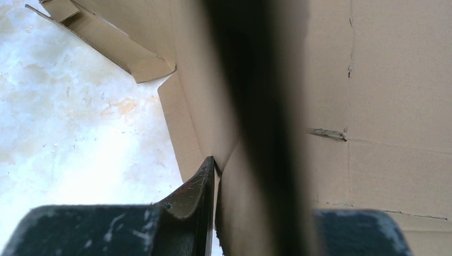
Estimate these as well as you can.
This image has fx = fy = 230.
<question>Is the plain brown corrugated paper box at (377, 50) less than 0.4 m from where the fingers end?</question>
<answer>Yes.</answer>
